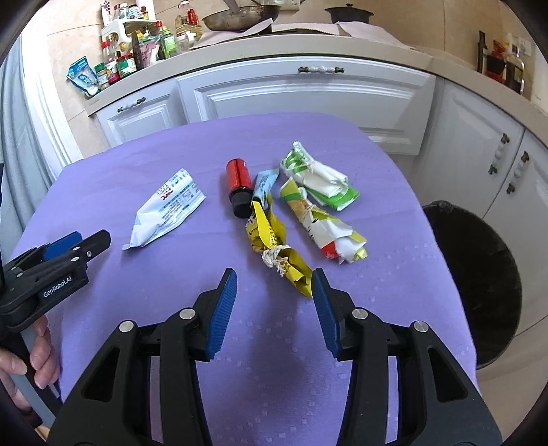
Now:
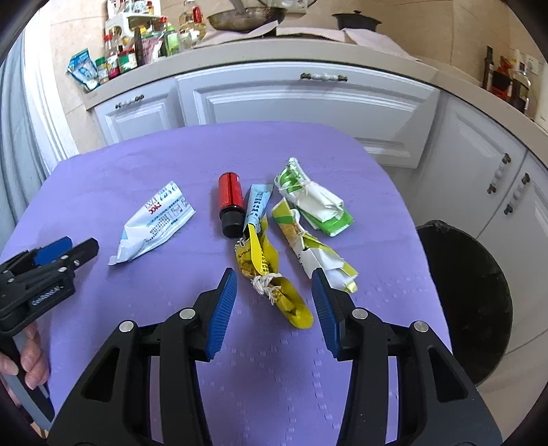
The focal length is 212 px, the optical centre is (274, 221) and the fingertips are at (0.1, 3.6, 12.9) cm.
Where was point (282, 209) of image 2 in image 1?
[289, 187]
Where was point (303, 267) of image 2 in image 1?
[313, 239]
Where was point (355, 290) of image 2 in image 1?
[365, 256]
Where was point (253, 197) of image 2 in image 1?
[260, 180]
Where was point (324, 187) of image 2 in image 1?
[329, 165]
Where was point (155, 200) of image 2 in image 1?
[166, 187]
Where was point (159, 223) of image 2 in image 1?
[171, 209]
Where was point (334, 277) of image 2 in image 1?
[344, 245]
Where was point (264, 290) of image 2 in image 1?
[273, 262]
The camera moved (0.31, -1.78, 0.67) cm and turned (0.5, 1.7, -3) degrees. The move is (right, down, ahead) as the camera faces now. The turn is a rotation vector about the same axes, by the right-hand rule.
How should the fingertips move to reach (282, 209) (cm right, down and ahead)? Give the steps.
Same point in image 1: (289, 187)
Lens distortion: small
Corrected for the turn = (289, 187) rotated by (-0.5, -1.7, 3) degrees = (284, 190)
Shift in y = 190 - 209 = -19 px
Pixels from centre = 190 - 221 = -31 px
Depth = (focal length * move down - pixels from centre * move ahead) / shift = (212 * (-1.78) - (-31) * 0.67) / (-19) = (-377.36 - (-20.77)) / (-19) = -356.59 / (-19) = 18.8 cm
Right of the camera = (x - centre x) * depth / focal length = (282 - 274) * 18.8 / 212 = 0.7 cm
Down from the camera = (y - centre y) * depth / focal length = (209 - 221) * 18.8 / 212 = -1.1 cm
Offset = (right, down, depth) - fingertips = (0.7, -1.1, 18.8) - (0.1, 3.6, 12.9) = (0.6, -4.7, 5.9) cm
If I closed now, would that point be between the fingertips? no
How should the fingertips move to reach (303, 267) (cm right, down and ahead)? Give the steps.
Same point in image 1: (313, 239)
Lens distortion: too large to triangulate
Estimated depth ~ 15.0 cm
Right of the camera = (x - centre x) * depth / focal length = (303 - 274) * 15.0 / 212 = 2.1 cm
Down from the camera = (y - centre y) * depth / focal length = (267 - 221) * 15.0 / 212 = 3.3 cm
Offset = (right, down, depth) - fingertips = (2.1, 3.3, 15.0) - (0.1, 3.6, 12.9) = (2.0, -0.3, 2.1) cm
If I closed now, would that point be between the fingertips? no
